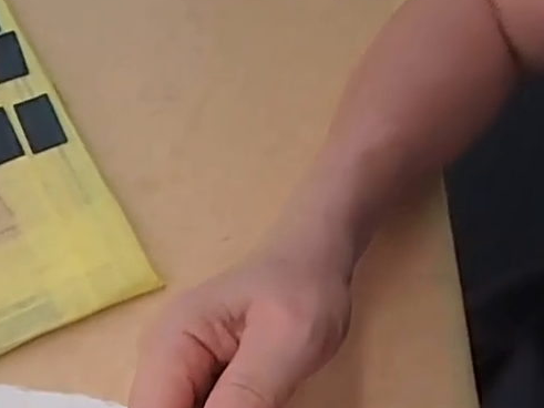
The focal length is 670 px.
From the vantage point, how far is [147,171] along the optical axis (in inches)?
16.02

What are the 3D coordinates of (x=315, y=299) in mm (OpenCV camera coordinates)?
(15, 36, 259)

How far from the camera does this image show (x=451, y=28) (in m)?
0.382

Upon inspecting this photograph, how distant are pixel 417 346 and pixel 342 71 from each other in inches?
7.31

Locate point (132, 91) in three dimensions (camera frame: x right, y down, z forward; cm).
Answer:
(-9.3, -7.4, 44.0)

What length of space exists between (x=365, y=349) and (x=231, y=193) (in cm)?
11.7

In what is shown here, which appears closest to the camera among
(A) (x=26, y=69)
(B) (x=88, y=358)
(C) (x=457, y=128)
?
(B) (x=88, y=358)

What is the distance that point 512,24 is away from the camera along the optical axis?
0.393m

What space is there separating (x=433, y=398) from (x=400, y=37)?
18.6cm

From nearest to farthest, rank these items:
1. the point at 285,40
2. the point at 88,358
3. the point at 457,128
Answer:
1. the point at 88,358
2. the point at 457,128
3. the point at 285,40

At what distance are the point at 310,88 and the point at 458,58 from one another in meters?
0.101

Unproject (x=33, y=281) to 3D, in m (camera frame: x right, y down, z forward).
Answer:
(-0.130, 0.042, 0.350)

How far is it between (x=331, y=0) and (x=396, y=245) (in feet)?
0.654

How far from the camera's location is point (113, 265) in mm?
362

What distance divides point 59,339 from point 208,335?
0.426 ft

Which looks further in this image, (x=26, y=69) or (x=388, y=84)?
(x=26, y=69)

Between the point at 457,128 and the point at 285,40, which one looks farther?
the point at 285,40

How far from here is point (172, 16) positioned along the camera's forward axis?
1.589 feet

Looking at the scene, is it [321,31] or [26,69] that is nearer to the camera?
[26,69]

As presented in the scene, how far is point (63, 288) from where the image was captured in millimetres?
350

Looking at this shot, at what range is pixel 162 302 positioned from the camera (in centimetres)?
36.3

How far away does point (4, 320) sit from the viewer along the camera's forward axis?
336 millimetres

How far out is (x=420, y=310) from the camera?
373mm
